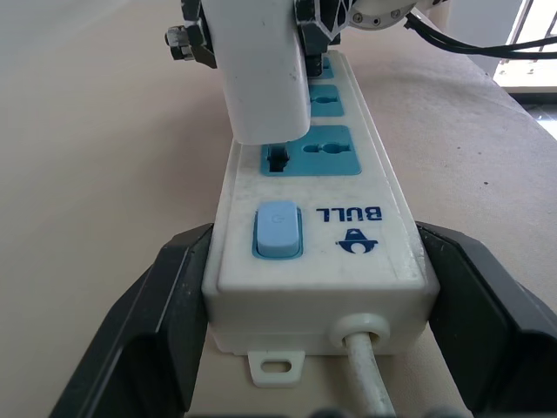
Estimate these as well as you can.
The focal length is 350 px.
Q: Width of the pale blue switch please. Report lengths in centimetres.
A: 1.2 centimetres.
